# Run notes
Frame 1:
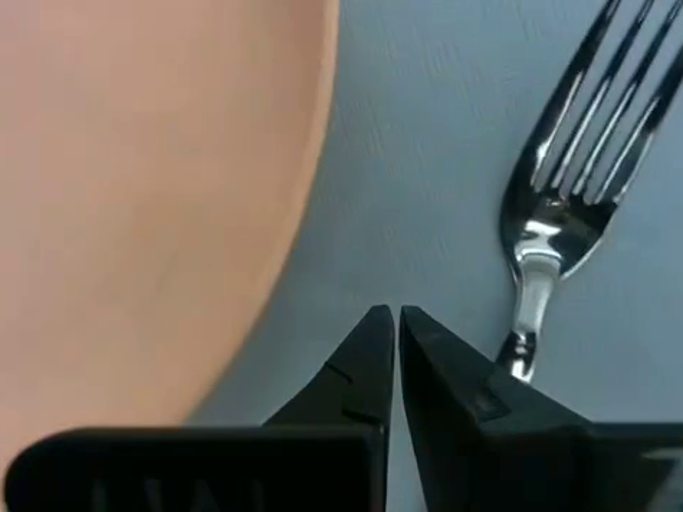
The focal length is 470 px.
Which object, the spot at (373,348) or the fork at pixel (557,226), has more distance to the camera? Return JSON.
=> {"result": "fork at pixel (557,226)"}
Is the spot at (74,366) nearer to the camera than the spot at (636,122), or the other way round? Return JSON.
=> {"result": "spot at (636,122)"}
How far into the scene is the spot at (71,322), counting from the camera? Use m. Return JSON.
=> {"result_m": 0.144}
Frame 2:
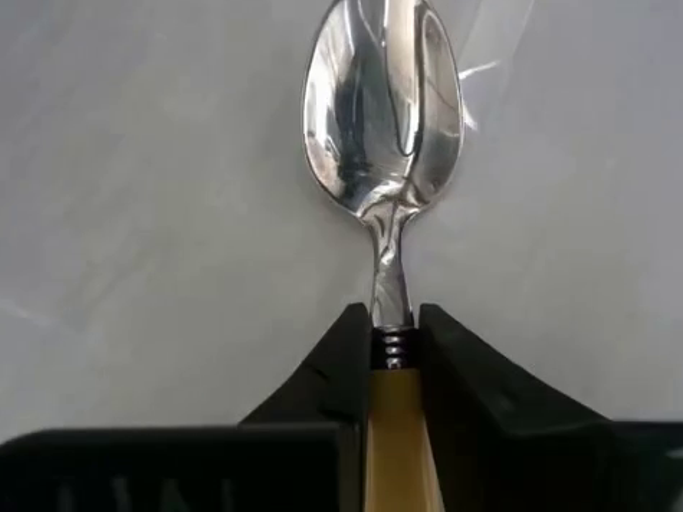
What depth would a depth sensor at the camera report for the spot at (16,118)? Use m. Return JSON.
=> {"result_m": 0.133}
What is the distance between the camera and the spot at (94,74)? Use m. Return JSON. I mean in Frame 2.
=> {"result_m": 0.134}
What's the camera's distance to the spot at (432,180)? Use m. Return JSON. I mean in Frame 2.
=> {"result_m": 0.110}
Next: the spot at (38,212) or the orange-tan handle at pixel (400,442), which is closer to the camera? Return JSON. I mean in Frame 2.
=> {"result": "orange-tan handle at pixel (400,442)"}
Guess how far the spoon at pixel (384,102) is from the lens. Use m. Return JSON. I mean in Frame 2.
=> {"result_m": 0.112}
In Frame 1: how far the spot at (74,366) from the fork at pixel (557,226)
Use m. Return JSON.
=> {"result_m": 0.146}
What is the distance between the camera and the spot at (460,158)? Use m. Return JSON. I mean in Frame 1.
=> {"result_m": 0.130}
